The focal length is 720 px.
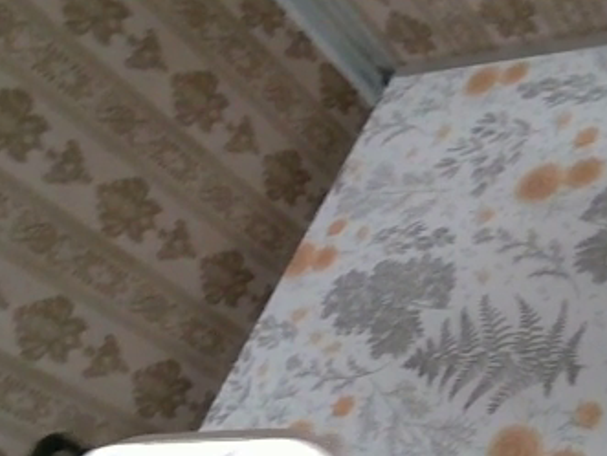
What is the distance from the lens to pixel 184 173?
794mm

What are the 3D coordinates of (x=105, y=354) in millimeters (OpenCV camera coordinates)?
(-200, 130, 748)

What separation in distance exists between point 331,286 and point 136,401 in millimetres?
246

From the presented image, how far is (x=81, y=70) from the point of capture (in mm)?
728

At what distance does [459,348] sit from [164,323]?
0.357 m

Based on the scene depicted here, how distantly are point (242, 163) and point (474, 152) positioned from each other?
0.277 metres

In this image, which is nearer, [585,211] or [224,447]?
[224,447]

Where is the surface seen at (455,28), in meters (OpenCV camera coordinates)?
(0.170, -0.221, 0.803)

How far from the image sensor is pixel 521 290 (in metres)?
0.542

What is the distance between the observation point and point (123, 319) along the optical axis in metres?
0.758

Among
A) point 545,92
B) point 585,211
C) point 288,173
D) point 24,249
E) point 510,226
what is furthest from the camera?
point 288,173

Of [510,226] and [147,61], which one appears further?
[147,61]

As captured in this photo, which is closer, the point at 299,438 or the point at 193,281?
the point at 299,438

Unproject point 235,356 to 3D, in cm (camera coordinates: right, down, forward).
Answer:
(-7.8, 15.0, 83.7)

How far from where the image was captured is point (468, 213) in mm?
634

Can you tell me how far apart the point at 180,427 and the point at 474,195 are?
1.323 ft

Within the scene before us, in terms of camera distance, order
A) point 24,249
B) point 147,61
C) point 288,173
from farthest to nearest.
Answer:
point 288,173 > point 147,61 > point 24,249

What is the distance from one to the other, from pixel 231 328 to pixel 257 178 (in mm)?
176

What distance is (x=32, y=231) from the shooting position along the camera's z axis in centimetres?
70.5

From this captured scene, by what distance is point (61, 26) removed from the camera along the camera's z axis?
716mm

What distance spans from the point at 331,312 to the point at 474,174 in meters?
0.188

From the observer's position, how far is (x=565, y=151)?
597 mm

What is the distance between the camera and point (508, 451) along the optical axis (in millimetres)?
467
